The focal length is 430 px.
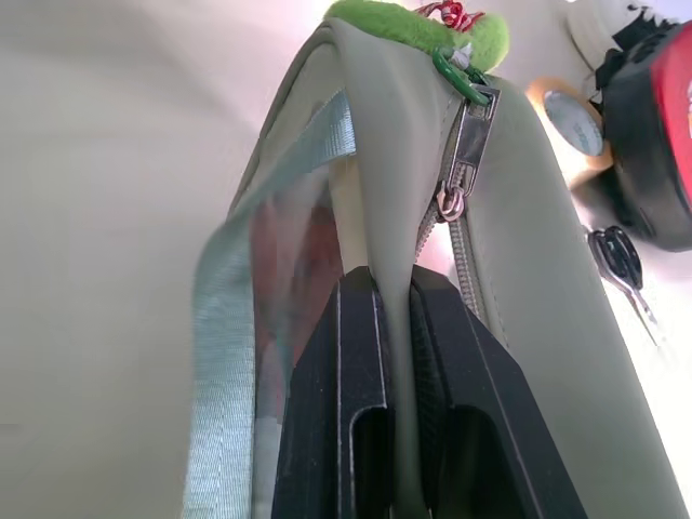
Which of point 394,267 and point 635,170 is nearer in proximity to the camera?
point 394,267

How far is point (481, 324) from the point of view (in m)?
0.07

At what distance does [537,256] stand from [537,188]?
0.067ft

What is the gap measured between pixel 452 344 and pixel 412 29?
0.302ft

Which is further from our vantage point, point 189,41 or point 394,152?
point 189,41

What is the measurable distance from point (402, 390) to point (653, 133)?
41.1 cm

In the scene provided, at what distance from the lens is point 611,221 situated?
42.0cm

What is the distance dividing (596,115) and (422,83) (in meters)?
0.38

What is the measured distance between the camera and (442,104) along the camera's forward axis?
0.11 metres

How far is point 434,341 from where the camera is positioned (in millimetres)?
66

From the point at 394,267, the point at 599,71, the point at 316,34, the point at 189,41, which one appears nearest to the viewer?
the point at 394,267

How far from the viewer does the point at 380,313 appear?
7.2 centimetres

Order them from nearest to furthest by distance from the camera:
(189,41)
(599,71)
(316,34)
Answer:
1. (316,34)
2. (189,41)
3. (599,71)

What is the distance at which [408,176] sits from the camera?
0.301 ft

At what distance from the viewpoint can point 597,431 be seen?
0.274 ft

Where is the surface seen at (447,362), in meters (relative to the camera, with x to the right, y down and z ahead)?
(0.015, 0.015, 0.062)

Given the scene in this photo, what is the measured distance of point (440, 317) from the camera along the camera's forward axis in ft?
0.23

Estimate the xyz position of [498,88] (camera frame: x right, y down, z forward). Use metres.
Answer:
(0.044, -0.049, 0.120)

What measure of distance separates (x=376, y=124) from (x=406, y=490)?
72 mm

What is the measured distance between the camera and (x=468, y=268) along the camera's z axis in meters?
0.10

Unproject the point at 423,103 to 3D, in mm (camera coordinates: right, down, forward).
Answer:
(20, -38, 105)

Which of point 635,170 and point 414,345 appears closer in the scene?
point 414,345
